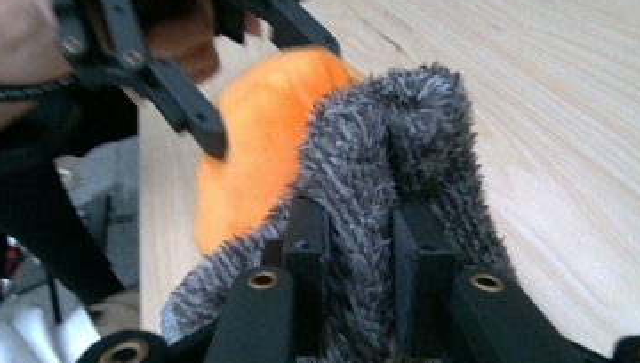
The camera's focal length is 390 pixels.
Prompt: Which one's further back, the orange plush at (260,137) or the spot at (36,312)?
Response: spot at (36,312)

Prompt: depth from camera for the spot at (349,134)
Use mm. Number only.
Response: 81

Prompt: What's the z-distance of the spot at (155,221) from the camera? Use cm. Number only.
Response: 29.6

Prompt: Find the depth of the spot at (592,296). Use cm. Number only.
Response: 18.2

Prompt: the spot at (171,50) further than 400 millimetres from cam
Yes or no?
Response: No.

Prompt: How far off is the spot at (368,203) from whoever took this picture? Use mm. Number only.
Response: 83

